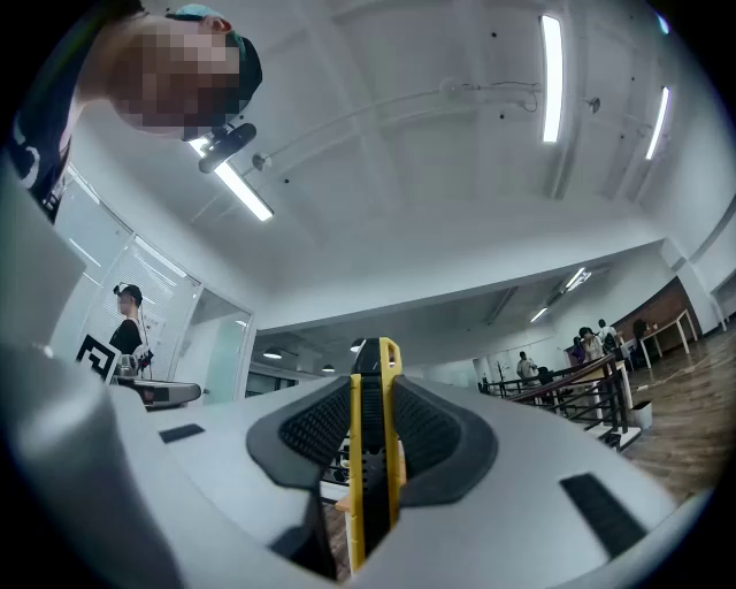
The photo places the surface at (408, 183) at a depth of 2.31m.
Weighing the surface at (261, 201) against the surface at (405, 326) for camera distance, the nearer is the surface at (261, 201).
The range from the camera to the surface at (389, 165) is 2.09m.
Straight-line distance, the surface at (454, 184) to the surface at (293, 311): 3.15m.
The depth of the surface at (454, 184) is 2.28m.
